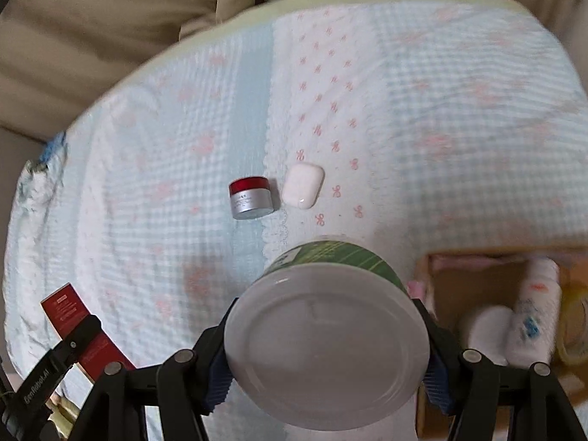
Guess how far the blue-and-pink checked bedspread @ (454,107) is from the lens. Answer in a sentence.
The depth is 29.3 cm.
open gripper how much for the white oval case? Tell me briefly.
About 4.8 cm.
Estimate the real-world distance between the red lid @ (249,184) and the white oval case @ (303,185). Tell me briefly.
Roughly 6.7 cm in a straight line.
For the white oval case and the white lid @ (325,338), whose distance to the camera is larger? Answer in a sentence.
The white oval case, it's more distant.
